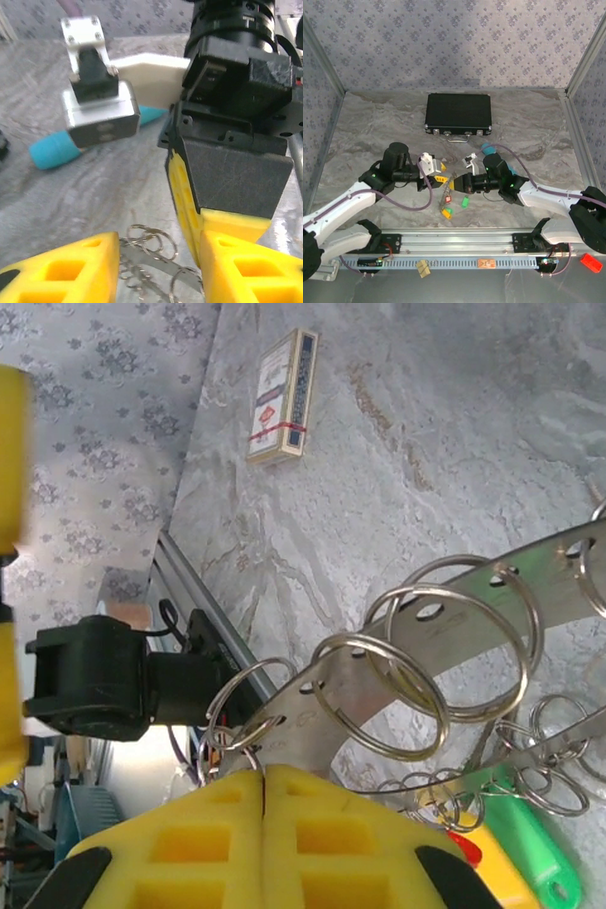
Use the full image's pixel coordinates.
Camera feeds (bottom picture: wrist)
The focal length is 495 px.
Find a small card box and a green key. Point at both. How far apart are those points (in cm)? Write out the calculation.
Small card box: pixel (280, 398), depth ≈ 35.6 cm
Green key: pixel (533, 859), depth ≈ 17.3 cm
Difference across the image ≈ 25.4 cm
Depth difference = 35.6 − 17.3 = 18.3 cm
Distance = √(difference across the image² + depth difference²) = √(25.4² + 18.3²) = 31.3 cm
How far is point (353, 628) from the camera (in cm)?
28.6
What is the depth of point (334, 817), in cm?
7.2
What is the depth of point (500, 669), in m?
0.199
